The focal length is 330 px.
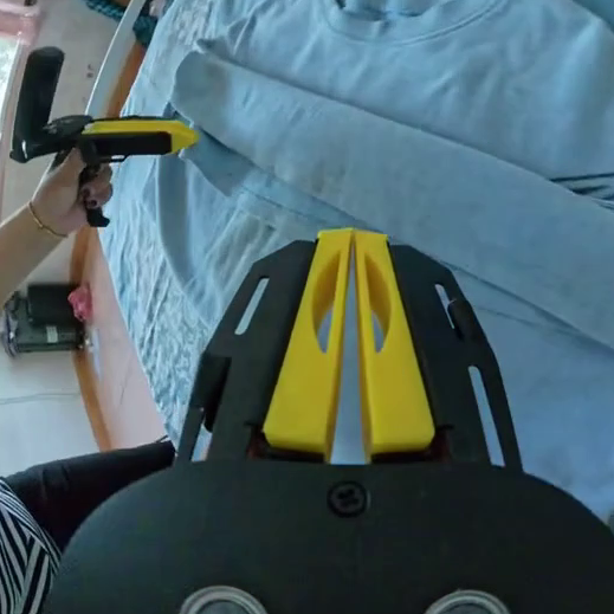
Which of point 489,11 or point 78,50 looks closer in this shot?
point 489,11

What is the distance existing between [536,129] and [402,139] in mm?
117

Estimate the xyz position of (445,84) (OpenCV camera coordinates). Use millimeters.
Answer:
(118, -190, 230)

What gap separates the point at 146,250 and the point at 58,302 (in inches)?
162.25

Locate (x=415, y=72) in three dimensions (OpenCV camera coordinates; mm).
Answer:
(97, -214, 246)

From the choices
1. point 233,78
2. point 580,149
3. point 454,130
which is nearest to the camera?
point 580,149

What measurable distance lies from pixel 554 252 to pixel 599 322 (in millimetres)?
63

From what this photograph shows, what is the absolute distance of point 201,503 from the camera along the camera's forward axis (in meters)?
0.052

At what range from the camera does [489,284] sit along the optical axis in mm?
240

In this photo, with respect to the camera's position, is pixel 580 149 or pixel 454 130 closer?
pixel 580 149

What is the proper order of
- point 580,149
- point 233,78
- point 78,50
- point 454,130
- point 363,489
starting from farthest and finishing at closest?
point 78,50, point 233,78, point 454,130, point 580,149, point 363,489

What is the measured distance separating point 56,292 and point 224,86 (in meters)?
4.517

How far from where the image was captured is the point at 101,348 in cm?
342.2

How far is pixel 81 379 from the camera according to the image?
3924mm

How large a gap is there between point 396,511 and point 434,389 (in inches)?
1.17

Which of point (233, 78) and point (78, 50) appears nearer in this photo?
point (233, 78)

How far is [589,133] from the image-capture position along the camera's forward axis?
161 mm

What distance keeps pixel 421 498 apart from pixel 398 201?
264mm

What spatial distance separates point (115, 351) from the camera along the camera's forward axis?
304.7 cm

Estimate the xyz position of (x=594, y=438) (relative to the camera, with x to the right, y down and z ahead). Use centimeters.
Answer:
(21.6, 11.6, 19.1)

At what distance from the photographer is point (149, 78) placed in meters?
0.681

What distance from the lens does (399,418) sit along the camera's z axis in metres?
0.067

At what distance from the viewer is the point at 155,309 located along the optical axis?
2.104 feet
